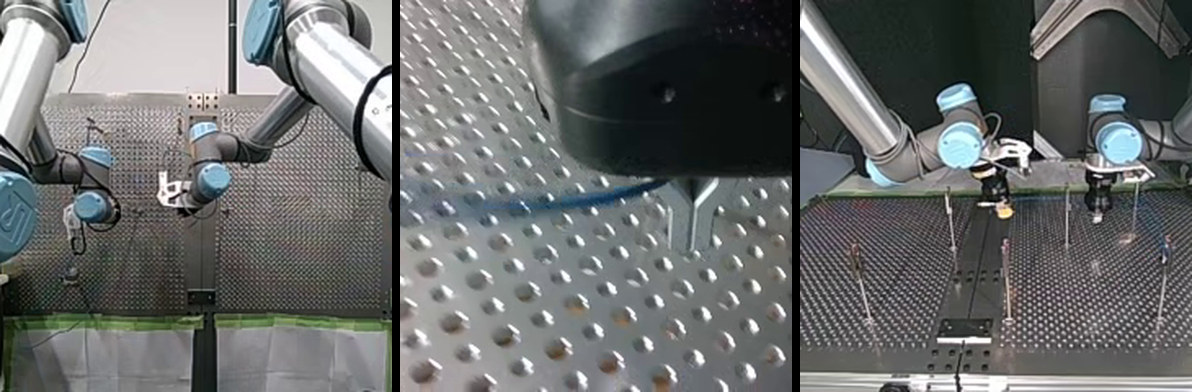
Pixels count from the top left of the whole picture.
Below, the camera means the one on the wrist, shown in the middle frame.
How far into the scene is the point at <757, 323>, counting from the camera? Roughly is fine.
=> 8 in.
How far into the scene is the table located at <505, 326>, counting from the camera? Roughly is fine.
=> 7 in.
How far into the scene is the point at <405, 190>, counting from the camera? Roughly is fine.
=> 9 in.
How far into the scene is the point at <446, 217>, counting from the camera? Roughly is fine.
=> 9 in.
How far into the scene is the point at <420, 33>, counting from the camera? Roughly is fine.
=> 13 in.
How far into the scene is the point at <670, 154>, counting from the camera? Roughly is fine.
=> 3 in.
